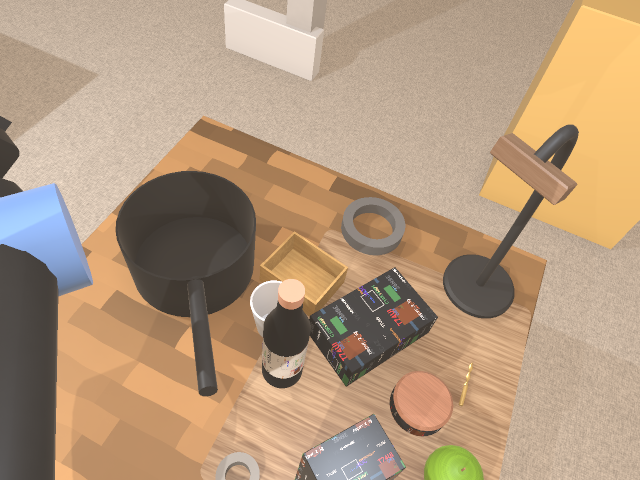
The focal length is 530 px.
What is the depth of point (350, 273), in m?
0.884
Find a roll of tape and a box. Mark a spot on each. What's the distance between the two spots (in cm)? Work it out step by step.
Roll of tape: pixel (367, 242), depth ≈ 89.5 cm
Box: pixel (370, 325), depth ≈ 76.9 cm
Difference across the image ≈ 12.1 cm
Depth difference = 89.5 − 76.9 = 12.6 cm
Straight-line distance = √(difference across the image² + depth difference²) = √(12.1² + 12.6²) = 17.5 cm
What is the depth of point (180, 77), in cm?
227.8
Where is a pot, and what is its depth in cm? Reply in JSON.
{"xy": [188, 245], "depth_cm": 87.9}
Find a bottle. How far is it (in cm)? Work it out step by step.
Pixel: (286, 337)
Edge pixels: (263, 332), (309, 334)
Size in the image = √((309 − 263)² + (334 − 332)²) = 46 px
Physical size ≈ 5.7 cm
Distance from the camera = focal length × physical size / size in the image = 530 × 5.7 / 46 = 65.7 cm
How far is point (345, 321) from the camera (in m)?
0.769
